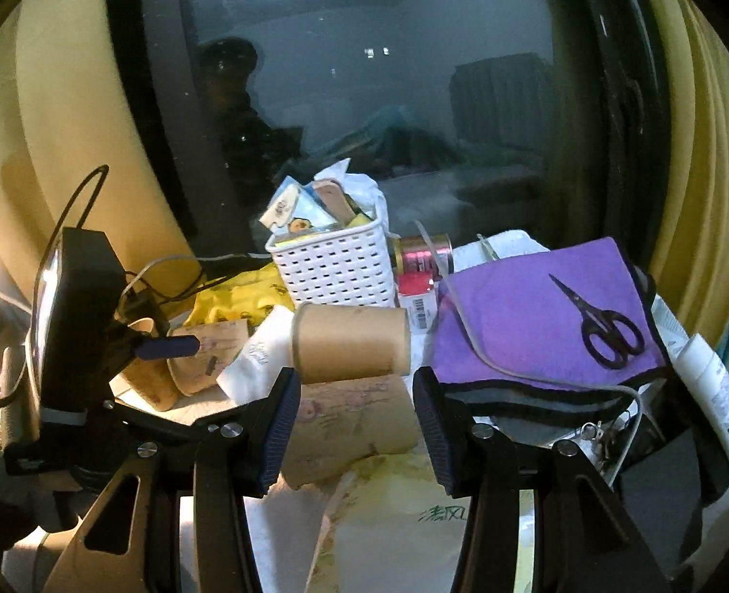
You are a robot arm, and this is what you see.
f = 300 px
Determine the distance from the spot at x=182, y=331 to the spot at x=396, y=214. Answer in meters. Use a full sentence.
Between the spot at x=182, y=331 and the spot at x=396, y=214, the distance is 0.36 meters.
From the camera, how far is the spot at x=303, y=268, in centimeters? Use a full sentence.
The depth of the spot at x=303, y=268 is 25 centimeters.
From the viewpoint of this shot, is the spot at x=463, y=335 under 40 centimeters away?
yes
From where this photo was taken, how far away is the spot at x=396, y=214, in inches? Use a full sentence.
The range from the camera to the spot at x=396, y=214 is 19 inches.
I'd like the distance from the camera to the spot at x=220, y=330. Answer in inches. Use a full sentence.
From the viewpoint of this photo, the spot at x=220, y=330 is 10 inches away.
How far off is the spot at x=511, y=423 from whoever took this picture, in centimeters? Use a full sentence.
The z-distance from the camera to the spot at x=511, y=423 is 17 centimeters.
